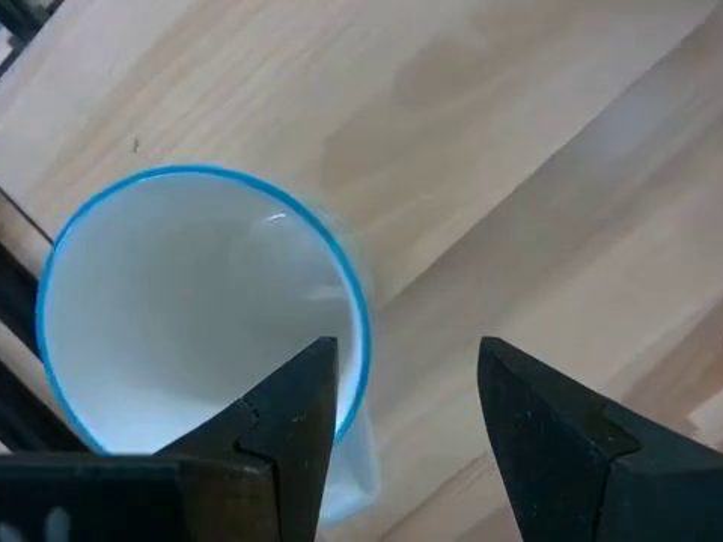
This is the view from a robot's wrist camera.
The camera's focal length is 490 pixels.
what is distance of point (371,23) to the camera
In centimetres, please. 20.2 centimetres
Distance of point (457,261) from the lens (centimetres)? 25.7 centimetres
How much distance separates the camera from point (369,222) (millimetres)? 214 millimetres
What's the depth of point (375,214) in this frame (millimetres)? 213 millimetres
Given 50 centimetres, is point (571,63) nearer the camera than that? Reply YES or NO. YES
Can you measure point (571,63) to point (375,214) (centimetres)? 10.1 centimetres
